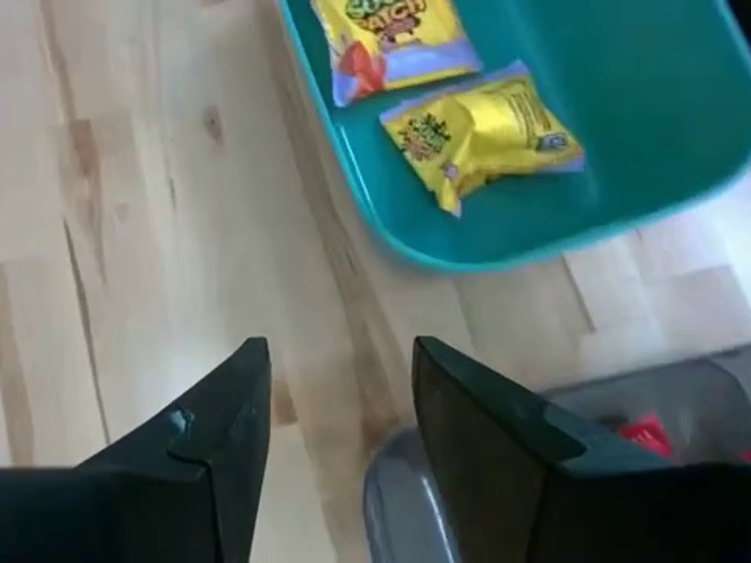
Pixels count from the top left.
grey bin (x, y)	x=399, y=504
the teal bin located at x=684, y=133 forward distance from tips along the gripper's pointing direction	10.7 centimetres
